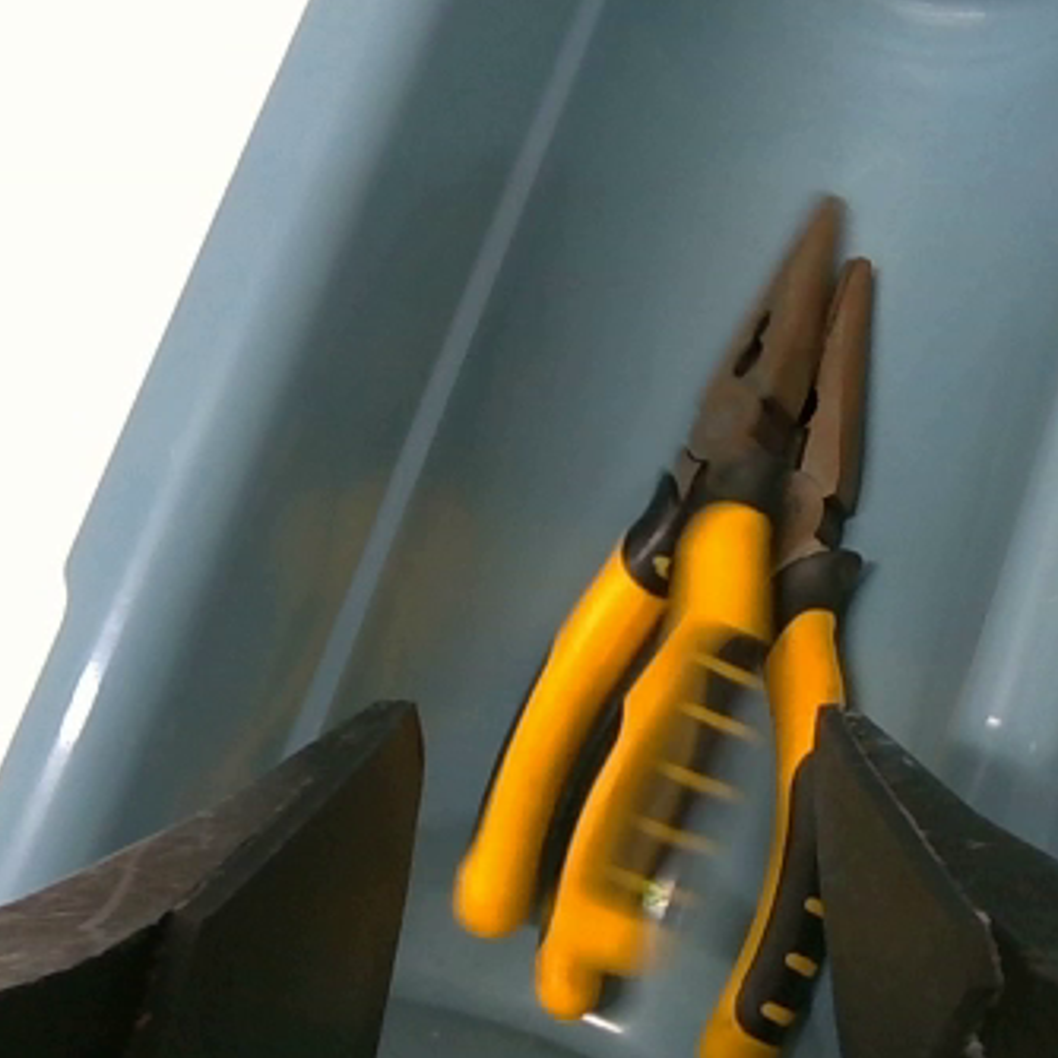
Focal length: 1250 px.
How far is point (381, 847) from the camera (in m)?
0.129
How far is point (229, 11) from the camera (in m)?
0.321
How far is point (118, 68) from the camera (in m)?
0.325
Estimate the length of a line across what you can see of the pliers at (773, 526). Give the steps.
Physical size: about 14.6 cm
Opposite edges: (620, 973), (865, 260)
Size in pixels = sqrt((865 - 620)^2 + (973 - 260)^2) = 754 px
